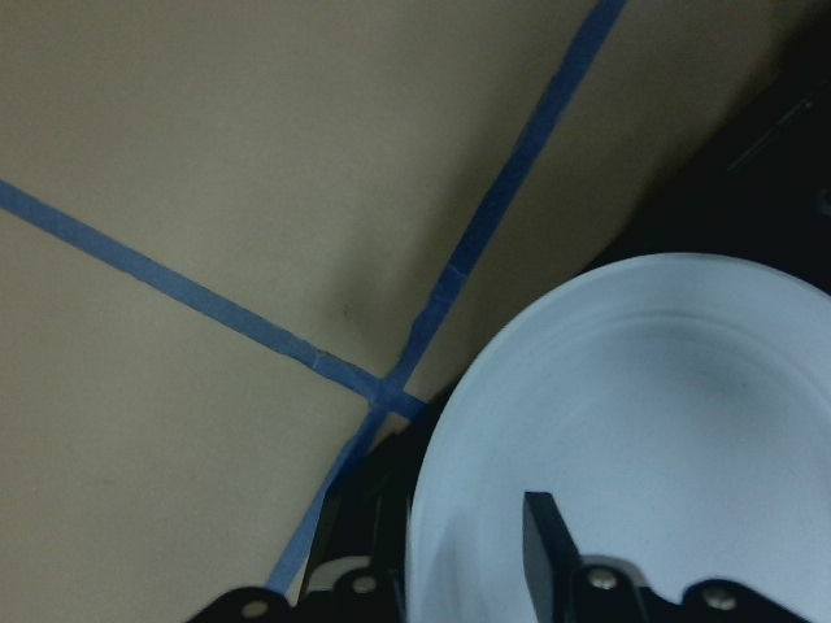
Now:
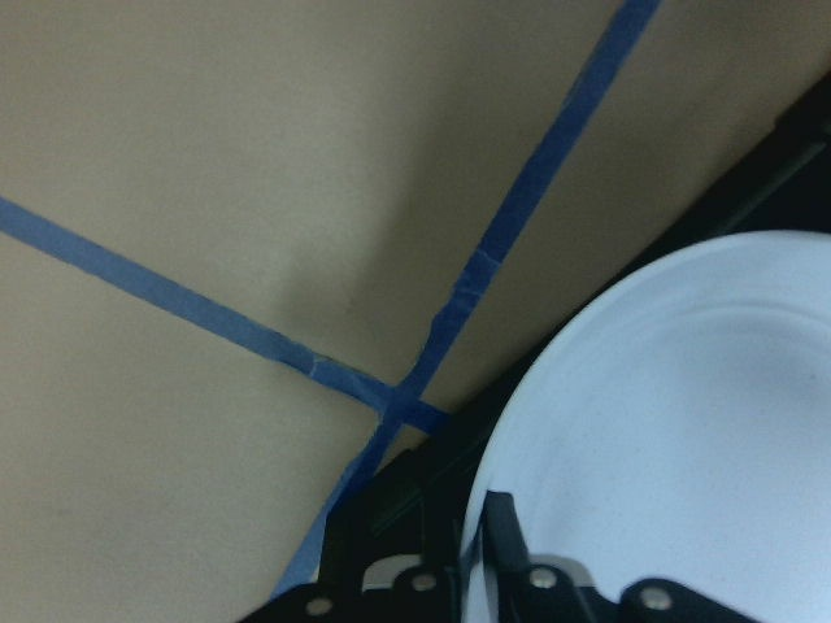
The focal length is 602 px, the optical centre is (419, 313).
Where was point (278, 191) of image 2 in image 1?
[290, 218]
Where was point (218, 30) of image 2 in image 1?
[247, 96]
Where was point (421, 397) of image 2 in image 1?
[404, 389]
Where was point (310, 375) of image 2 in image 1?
[313, 368]
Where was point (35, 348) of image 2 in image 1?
[95, 342]
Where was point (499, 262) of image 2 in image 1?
[466, 275]
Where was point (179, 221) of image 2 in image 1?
[212, 241]
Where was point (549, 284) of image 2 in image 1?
[508, 294]
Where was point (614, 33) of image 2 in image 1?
[552, 94]
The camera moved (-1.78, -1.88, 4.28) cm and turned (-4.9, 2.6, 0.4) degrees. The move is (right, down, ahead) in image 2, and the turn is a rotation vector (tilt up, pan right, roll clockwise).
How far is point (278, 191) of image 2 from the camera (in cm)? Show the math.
Match in image 1: (290, 218)
Lens distortion: small
Corrected for the turn = (290, 218) rotated by (4.9, -2.6, -0.4) degrees = (258, 164)
Shift in y = 164 - 191 = -27 px
Pixels from centre = 164 - 313 = -149 px
Depth = (focal length * move down - pixels from centre * move ahead) / shift = (602 * (-1.88) - (-149) * 4.28) / (-27) = (-1131.76 - (-637.72)) / (-27) = -494.04 / (-27) = 18.3 cm
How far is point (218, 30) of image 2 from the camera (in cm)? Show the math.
Match in image 1: (247, 96)
Lens distortion: small
Corrected for the turn = (247, 96) rotated by (4.9, -2.6, -0.4) degrees = (208, 34)
Shift in x = 208 - 218 = -10 px
Pixels from centre = 208 - 419 = -211 px
Depth = (focal length * move right - pixels from centre * move ahead) / shift = (602 * (-1.78) - (-211) * 4.28) / (-10) = (-1071.56 - (-903.08)) / (-10) = -168.48 / (-10) = 16.8 cm
